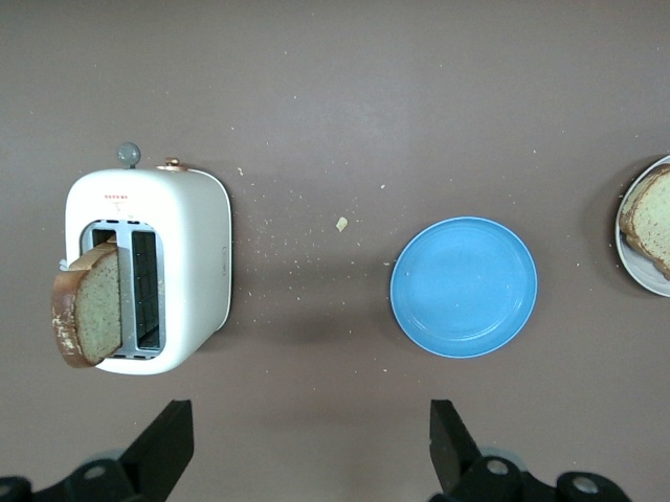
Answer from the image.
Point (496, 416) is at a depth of 0.609 meters.
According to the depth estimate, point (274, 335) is 0.598 meters from the camera.
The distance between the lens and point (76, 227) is 0.413 meters.
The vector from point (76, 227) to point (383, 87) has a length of 0.397 meters.
